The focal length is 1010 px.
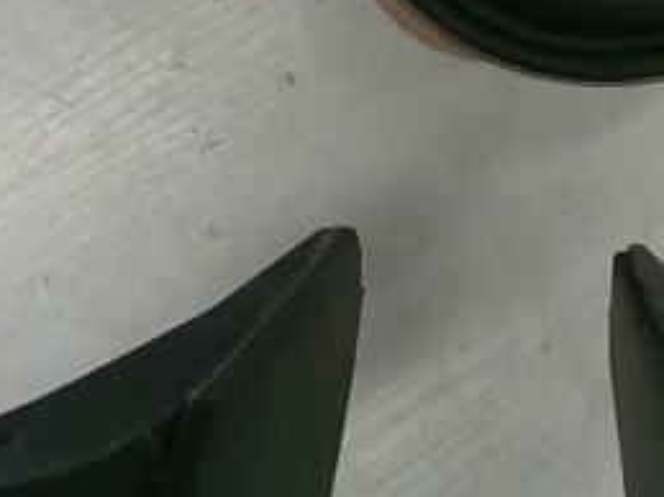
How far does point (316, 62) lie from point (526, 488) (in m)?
0.115

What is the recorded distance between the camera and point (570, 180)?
24.4cm

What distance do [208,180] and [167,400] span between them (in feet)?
0.497

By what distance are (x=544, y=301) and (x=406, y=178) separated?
0.150ft

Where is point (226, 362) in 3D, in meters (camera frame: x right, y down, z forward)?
(-0.009, 0.010, 0.099)

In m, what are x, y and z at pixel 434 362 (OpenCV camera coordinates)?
(0.025, 0.027, 0.245)

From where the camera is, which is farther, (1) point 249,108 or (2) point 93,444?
(1) point 249,108

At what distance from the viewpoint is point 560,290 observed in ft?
0.807

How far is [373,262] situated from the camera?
0.794 ft

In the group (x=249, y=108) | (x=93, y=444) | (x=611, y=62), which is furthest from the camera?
(x=249, y=108)

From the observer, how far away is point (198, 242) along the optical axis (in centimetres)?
23.9

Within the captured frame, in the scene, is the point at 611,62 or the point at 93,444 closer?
the point at 93,444

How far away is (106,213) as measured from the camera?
0.779 feet

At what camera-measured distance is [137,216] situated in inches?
9.36

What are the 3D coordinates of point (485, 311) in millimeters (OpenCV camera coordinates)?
(38, 15, 245)

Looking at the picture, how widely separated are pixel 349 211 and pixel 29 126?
7.3cm

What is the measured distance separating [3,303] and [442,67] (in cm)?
11.1

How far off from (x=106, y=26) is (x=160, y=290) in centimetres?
6.0

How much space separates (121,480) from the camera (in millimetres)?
72

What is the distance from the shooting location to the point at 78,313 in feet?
0.783

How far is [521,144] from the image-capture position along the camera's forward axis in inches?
9.53

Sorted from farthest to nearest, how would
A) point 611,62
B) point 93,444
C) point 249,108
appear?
point 249,108 → point 611,62 → point 93,444
